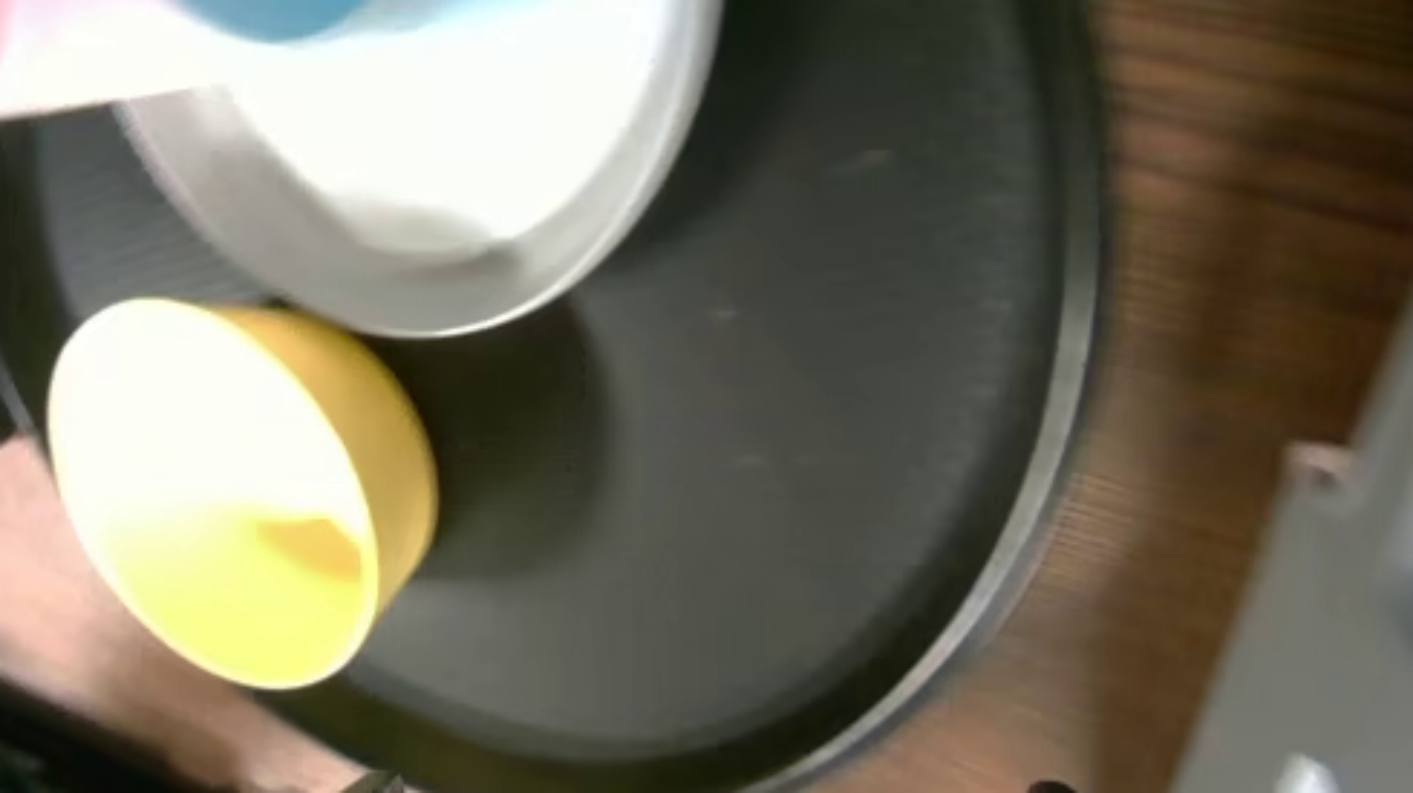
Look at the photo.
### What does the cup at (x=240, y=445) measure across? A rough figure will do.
12 cm

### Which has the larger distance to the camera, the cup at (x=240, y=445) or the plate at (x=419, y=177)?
the cup

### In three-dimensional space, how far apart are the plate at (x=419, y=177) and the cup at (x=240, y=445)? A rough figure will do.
12 cm

